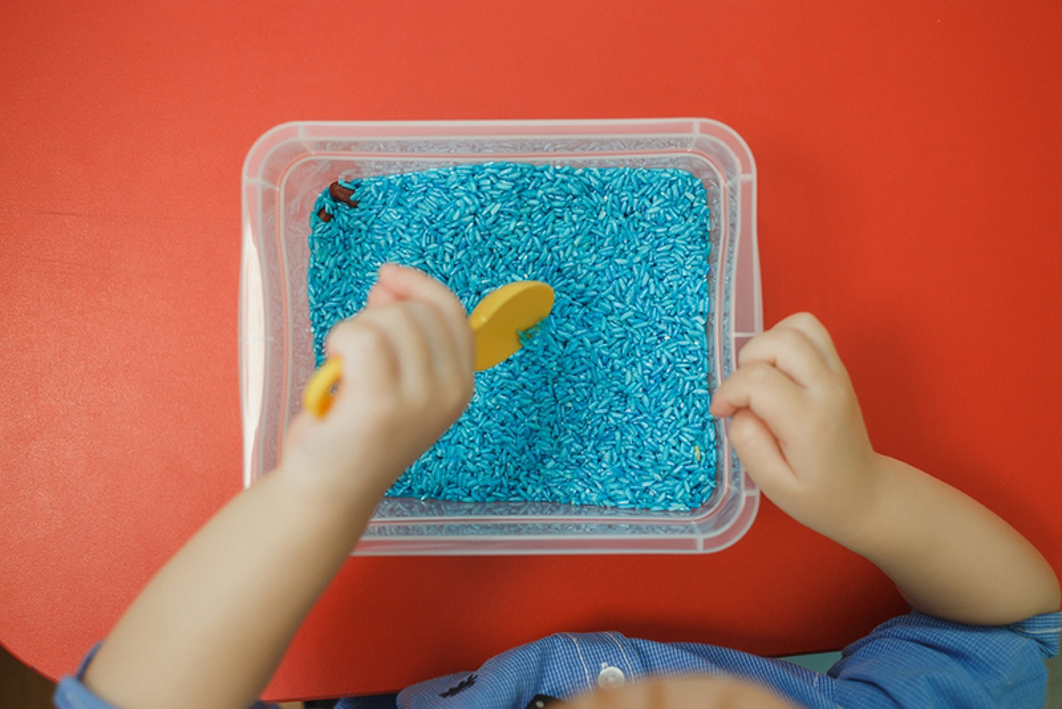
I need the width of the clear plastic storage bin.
25.7 centimetres
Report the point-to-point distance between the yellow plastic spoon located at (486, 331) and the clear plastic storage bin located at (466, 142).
10.6 centimetres
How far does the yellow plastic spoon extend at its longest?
13.1 centimetres
